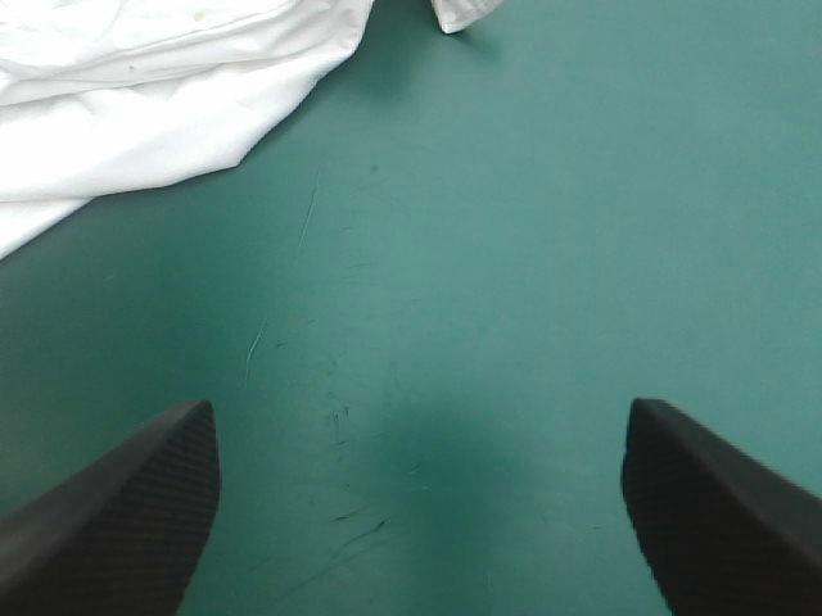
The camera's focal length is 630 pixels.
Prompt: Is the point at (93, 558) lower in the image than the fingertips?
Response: Yes.

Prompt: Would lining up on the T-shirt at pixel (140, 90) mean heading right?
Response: No.

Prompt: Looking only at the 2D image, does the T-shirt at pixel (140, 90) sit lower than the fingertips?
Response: No.

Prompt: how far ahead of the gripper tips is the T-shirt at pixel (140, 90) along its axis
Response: About 258 mm.

